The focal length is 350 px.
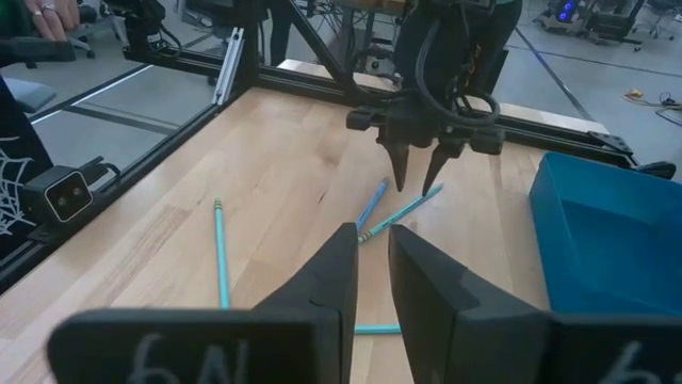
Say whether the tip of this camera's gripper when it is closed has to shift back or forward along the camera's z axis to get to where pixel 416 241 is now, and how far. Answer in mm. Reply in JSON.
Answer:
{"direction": "back", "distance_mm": 18}

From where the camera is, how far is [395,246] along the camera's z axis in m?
0.094

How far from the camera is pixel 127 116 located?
2236 millimetres

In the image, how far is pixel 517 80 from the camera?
355.3 centimetres

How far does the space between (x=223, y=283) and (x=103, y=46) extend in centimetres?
378.8

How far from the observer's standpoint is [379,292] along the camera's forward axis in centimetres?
35.0

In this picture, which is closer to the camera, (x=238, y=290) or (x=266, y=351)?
(x=266, y=351)

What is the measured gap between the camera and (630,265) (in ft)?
1.389

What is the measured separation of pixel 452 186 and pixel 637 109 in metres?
3.897

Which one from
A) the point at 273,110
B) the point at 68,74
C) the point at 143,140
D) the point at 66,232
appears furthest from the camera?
the point at 68,74

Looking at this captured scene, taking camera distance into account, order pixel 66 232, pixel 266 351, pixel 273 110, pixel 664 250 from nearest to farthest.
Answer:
pixel 266 351 < pixel 66 232 < pixel 664 250 < pixel 273 110

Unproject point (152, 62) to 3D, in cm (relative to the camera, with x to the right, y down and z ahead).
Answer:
(-41.3, -27.8, 74.9)

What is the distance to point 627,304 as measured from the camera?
300mm

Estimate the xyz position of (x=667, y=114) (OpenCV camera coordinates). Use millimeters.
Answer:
(3089, -702, 3218)

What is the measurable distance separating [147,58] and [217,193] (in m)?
0.493

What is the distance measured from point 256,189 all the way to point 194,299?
172 millimetres

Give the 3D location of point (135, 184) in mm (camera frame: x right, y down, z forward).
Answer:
(-264, -7, 440)

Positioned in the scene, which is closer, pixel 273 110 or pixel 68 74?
pixel 273 110

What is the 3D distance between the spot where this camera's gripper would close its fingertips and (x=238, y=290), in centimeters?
26.1

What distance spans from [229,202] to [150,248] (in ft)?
0.341

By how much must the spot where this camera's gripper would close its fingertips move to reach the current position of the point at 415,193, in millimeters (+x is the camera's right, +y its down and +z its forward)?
(95, -12, 380)

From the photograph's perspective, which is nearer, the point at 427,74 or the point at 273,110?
the point at 427,74

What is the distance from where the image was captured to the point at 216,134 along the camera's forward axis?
552 mm

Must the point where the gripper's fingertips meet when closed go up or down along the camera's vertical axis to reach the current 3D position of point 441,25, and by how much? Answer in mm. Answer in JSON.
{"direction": "up", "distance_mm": 157}

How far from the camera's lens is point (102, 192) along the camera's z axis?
0.407 meters

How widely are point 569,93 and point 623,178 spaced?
11.728 ft

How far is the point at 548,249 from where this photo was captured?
15.63 inches
